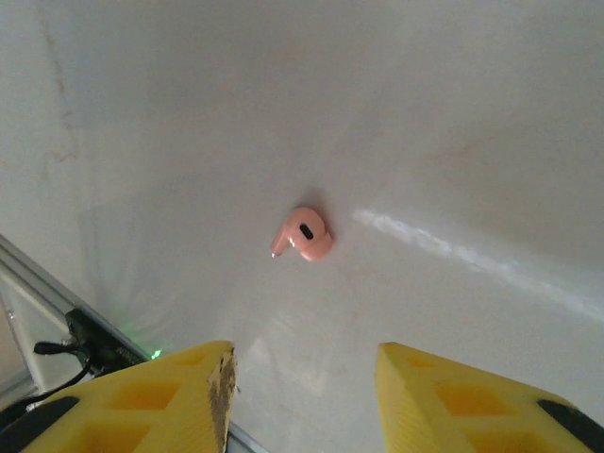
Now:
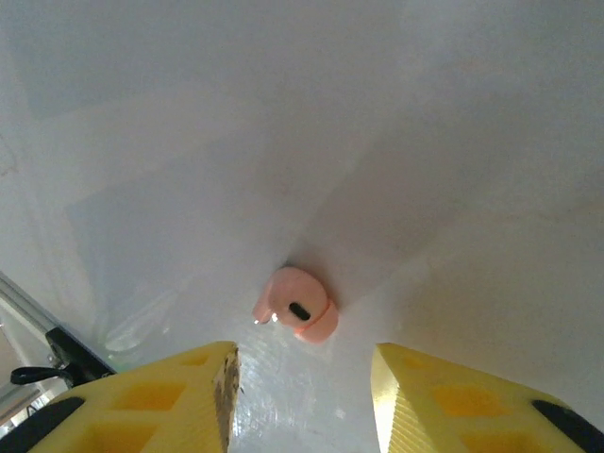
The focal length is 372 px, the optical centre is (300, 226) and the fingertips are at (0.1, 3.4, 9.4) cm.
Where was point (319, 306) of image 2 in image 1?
[319, 230]
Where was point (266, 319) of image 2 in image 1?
[281, 247]
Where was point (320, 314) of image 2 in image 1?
[320, 237]
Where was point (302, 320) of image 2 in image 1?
[308, 239]
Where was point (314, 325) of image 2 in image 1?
[316, 244]
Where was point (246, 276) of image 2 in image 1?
[264, 224]
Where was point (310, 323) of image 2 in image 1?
[313, 242]
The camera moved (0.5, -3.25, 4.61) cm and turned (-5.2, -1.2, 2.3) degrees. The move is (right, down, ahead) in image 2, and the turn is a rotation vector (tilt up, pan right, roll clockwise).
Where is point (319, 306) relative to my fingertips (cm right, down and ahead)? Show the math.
In image 1: (319, 230)
Lens distortion: small
With the camera's turn undone = (319, 230) rotated by (5.2, 1.2, -2.3) degrees = (326, 195)
Shift in y = 195 - 306 = -111 px
Pixels from centre = 195 - 226 = -31 px
Depth = (focal length · move down - pixels from centre · move ahead) / shift = (372 · (-3.25) - (-31) · 4.61) / (-111) = (-1209 - (-142.91)) / (-111) = -1066.09 / (-111) = 9.6 cm
Right of the camera = (x - centre x) · depth / focal length = (319 - 300) · 9.6 / 372 = 0.5 cm
Down from the camera = (y - centre y) · depth / focal length = (306 - 226) · 9.6 / 372 = 2.1 cm
Offset = (right, down, depth) - fingertips = (0.5, 2.1, 9.6) - (0.1, 3.4, 9.4) = (0.4, -1.3, 0.2) cm
If I closed now, would that point be between the fingertips? maybe
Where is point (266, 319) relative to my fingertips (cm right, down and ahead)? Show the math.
In image 1: (281, 247)
Lens distortion: small
With the camera's turn undone = (281, 247) rotated by (5.2, 1.2, -2.3) degrees = (289, 214)
Shift in y = 214 - 319 = -105 px
Pixels from centre = 214 - 226 = -12 px
Depth = (focal length · move down - pixels from centre · move ahead) / shift = (372 · (-3.25) - (-12) · 4.61) / (-105) = (-1209 - (-55.32)) / (-105) = -1153.68 / (-105) = 11.0 cm
Right of the camera = (x - centre x) · depth / focal length = (266 - 300) · 11.0 / 372 = -1.0 cm
Down from the camera = (y - centre y) · depth / focal length = (319 - 226) · 11.0 / 372 = 2.8 cm
Offset = (right, down, depth) - fingertips = (-1.0, 2.8, 11.0) - (0.1, 3.4, 9.4) = (-1.1, -0.6, 1.6) cm
If I closed now, would that point be between the fingertips? no
